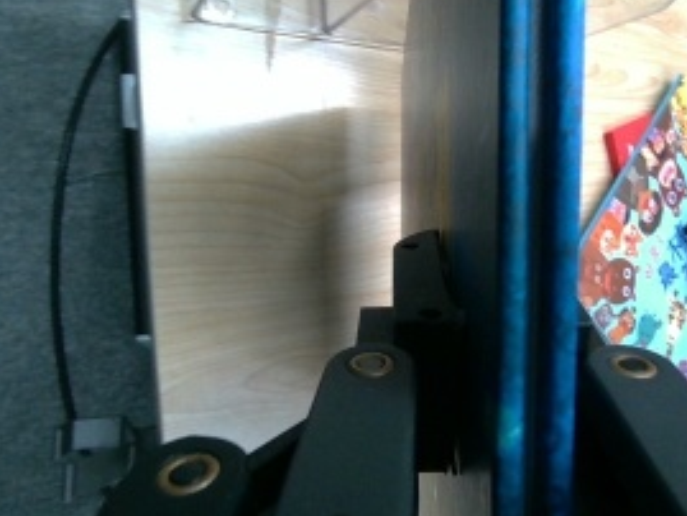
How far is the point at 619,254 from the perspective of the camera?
466 millimetres

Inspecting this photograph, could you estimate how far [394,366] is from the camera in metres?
0.076

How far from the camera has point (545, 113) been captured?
0.061 meters

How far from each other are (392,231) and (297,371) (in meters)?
0.113

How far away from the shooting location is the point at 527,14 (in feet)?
0.202

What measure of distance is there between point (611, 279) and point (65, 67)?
81.4cm

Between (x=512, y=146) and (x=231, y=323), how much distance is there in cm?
28.7

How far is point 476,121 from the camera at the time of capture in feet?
0.252

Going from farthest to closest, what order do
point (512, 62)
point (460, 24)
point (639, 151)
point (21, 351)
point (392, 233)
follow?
point (21, 351), point (639, 151), point (392, 233), point (460, 24), point (512, 62)

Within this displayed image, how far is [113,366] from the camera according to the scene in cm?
90.5

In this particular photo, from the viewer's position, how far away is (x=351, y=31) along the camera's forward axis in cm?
36.1

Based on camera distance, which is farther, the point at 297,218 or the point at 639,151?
the point at 639,151

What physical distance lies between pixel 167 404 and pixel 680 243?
47.9cm

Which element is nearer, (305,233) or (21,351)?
(305,233)

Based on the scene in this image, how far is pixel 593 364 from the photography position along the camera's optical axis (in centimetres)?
7.2

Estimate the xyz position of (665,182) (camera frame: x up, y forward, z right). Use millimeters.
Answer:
(72, 495, 306)

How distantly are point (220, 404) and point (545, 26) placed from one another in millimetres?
308

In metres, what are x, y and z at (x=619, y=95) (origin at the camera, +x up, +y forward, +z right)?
(0.151, 0.490, 0.256)

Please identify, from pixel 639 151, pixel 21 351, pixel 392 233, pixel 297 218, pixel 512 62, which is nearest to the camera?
pixel 512 62

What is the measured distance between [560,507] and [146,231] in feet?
0.934

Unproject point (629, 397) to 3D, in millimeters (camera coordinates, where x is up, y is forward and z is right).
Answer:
(-17, 65, 35)

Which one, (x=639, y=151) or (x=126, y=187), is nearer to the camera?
(x=639, y=151)

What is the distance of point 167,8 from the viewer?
0.312 meters
